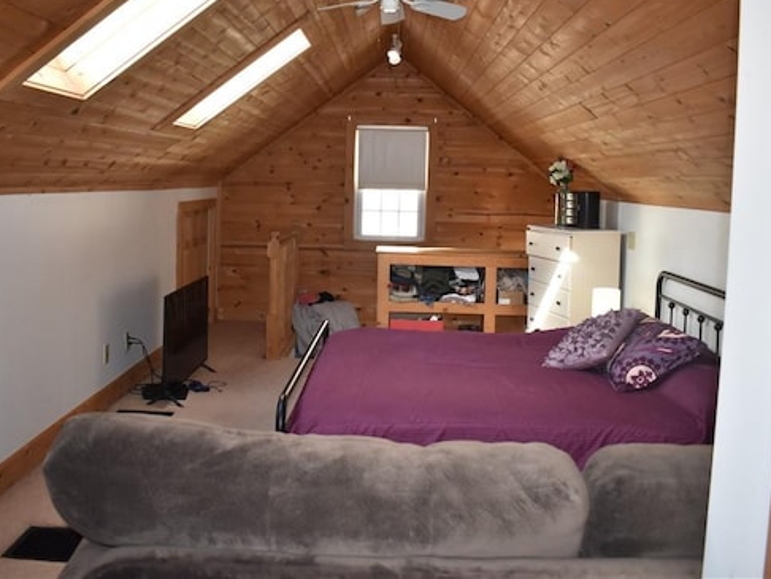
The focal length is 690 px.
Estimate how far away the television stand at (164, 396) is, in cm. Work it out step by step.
Endpoints: (140, 390), (187, 395)
True size ≈ 33.6 cm
Size in pixels = sqrt((187 - 140)^2 + (395 - 390)^2) = 47 px
Distance from the camera = focal length * true size / size in pixels = 690 * 33.6 / 47 = 493.3 cm
